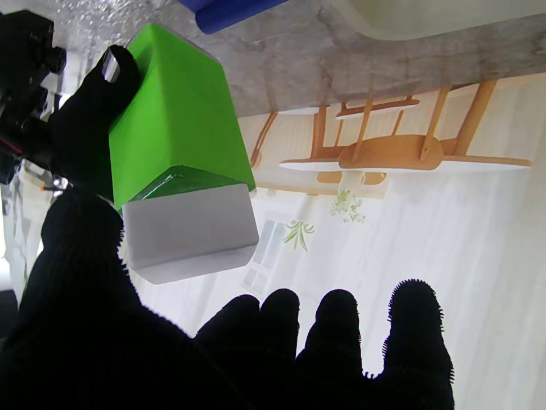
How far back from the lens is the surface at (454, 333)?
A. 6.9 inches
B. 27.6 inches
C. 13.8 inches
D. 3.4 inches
C
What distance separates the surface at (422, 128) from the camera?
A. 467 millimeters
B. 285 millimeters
A
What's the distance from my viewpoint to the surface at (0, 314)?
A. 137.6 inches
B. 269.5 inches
A
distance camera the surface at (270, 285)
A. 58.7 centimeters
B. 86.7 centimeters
A
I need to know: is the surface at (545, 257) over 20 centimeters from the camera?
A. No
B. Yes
B
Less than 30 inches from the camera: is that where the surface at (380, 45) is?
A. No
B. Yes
B
